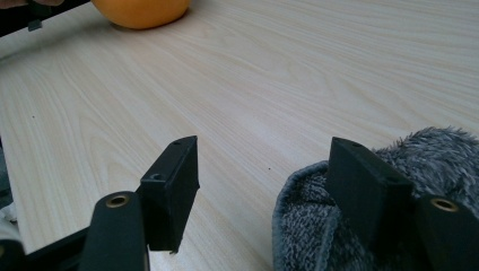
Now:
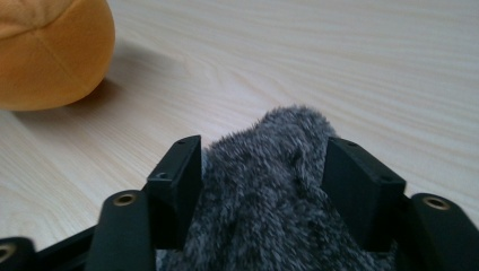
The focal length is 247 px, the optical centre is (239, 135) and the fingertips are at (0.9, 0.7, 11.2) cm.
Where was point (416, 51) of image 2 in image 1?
out of view
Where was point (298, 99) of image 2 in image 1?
[428, 120]
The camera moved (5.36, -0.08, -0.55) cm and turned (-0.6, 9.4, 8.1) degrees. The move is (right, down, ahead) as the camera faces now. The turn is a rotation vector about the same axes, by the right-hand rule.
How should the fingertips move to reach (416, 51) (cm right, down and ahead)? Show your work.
In image 1: out of view, so can't triangulate
Depth by eye ≈ 21.4 cm
Right of the camera ≈ 15.6 cm
Down from the camera ≈ -7.4 cm
From the fingertips = (right, down, depth) − fingertips = (15.6, -7.4, 21.4) − (0.9, 0.7, 11.2) = (14.7, -8.1, 10.2) cm
Is that point where the fingertips would close? no
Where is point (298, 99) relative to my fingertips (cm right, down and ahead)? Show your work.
In image 1: (428, 120)
Lens distortion: small
Without the rotation = (428, 120) rotated by (0.6, -9.4, -8.1) degrees = (367, 98)
Parallax in x = 367 − 298 = 69 px
Pixels from centre = 367 − 239 = 128 px
Depth = (focal length × move right − pixels from centre × move ahead) / parallax = (247 × 5.36 − 128 × (-0.55)) / 69 = (1323.92 − (-70.4)) / 69 = 1394.32 / 69 = 20.2 cm
Right of the camera = (x − centre x) × depth / focal length = (298 − 239) × 20.2 / 247 = 4.8 cm
Down from the camera = (y − centre y) × depth / focal length = (99 − 135) × 20.2 / 247 = -2.9 cm
From the fingertips = (right, down, depth) − fingertips = (4.8, -2.9, 20.2) − (0.9, 0.7, 11.2) = (3.9, -3.6, 9.0) cm
Is that point where the fingertips would close? no
